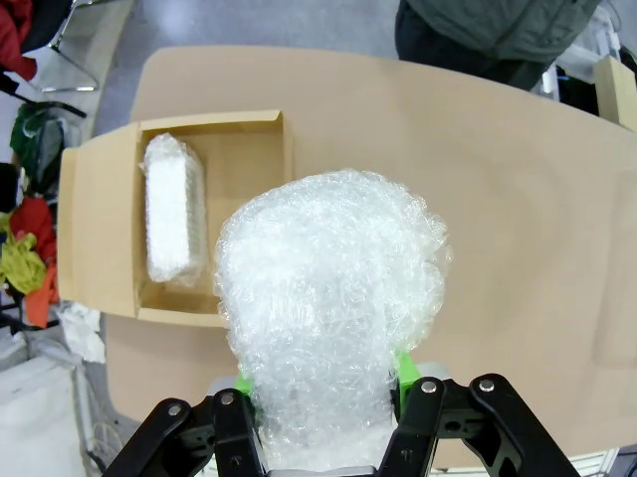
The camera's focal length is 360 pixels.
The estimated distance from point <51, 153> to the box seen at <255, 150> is 1339 mm.
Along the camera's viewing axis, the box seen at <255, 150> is 470 mm out.
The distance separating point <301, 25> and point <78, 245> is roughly 1349 mm.
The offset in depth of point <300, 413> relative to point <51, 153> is -1108 mm.
